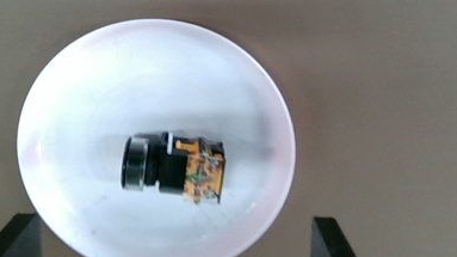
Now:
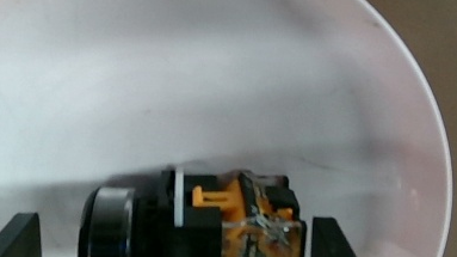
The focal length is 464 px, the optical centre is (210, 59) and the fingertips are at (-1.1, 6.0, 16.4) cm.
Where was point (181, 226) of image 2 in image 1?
[170, 154]
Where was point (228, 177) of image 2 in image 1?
[193, 139]
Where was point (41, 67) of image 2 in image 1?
[110, 77]
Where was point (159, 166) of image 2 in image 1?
[160, 131]
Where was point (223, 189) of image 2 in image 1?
[191, 143]
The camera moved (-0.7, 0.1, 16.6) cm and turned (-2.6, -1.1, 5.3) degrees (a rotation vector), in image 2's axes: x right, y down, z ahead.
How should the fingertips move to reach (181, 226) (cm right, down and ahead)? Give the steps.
Same point in image 1: (170, 154)
Lens distortion: small
Without the rotation = (170, 154) rotated by (2.6, 1.1, -5.3) degrees = (187, 135)
Shift in y = 135 - 226 = -91 px
Pixels from centre = 135 - 59 = 76 px
Depth = (focal length × move down - pixels from centre × move ahead) / shift = (464 × 0.1 - 76 × 16.6) / (-91) = (46.4 - 1261.6) / (-91) = -1215.2 / (-91) = 13.4 cm
Right of the camera = (x - centre x) × depth / focal length = (181 - 210) × 13.4 / 464 = -0.8 cm
Down from the camera = (y - centre y) × depth / focal length = (226 - 59) × 13.4 / 464 = 4.8 cm
From the fingertips = (right, down, depth) - fingertips = (-0.8, 4.8, 13.4) - (-1.1, 6.0, 16.4) = (0.3, -1.2, -3.0) cm
Is that point where the fingertips would close? maybe
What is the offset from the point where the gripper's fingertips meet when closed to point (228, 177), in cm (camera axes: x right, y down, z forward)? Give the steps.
Same point in image 1: (193, 139)
Lens distortion: small
Without the rotation = (193, 139) rotated by (2.6, 1.1, -5.3) degrees = (208, 118)
Shift in y = 118 - 177 = -59 px
Pixels from centre = 118 - 59 = 59 px
Depth = (focal length × move down - pixels from centre × move ahead) / shift = (464 × 0.1 - 59 × 16.6) / (-59) = (46.4 - 979.4) / (-59) = -933 / (-59) = 15.8 cm
Right of the camera = (x - centre x) × depth / focal length = (228 - 210) × 15.8 / 464 = 0.6 cm
Down from the camera = (y - centre y) × depth / focal length = (177 - 59) × 15.8 / 464 = 4.0 cm
From the fingertips = (right, down, depth) - fingertips = (0.6, 4.0, 15.8) - (-1.1, 6.0, 16.4) = (1.7, -2.0, -0.6) cm
Is that point where the fingertips would close? no
